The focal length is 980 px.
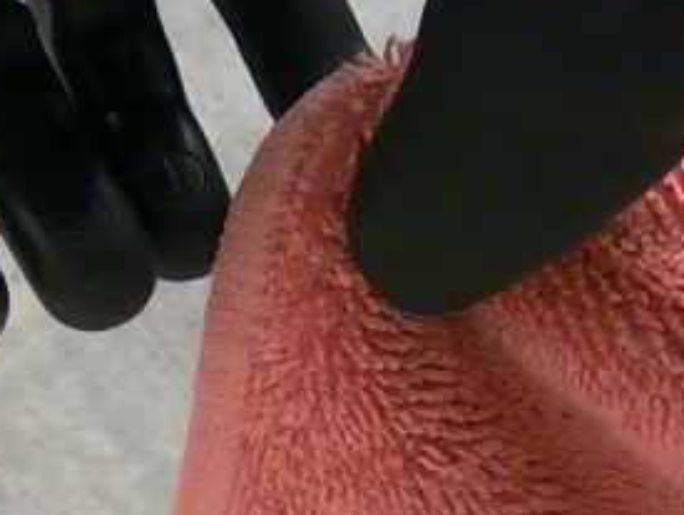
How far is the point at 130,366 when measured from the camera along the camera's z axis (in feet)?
2.33

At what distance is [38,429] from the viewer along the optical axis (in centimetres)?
67.4

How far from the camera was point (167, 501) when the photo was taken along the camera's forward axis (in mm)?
709

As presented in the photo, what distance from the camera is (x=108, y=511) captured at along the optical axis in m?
0.69

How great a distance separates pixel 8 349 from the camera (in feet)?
2.20

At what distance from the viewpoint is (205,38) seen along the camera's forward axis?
0.77 meters

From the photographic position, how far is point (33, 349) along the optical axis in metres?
0.68
